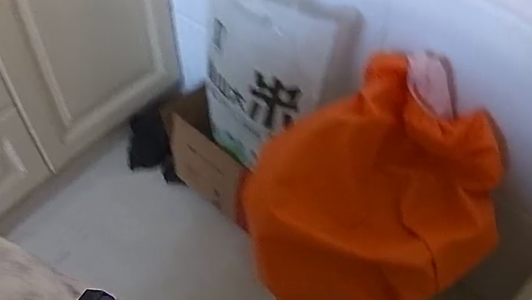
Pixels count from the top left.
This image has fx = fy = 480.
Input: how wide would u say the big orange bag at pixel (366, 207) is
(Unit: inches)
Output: 15 inches
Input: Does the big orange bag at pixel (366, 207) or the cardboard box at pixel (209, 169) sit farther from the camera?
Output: the cardboard box
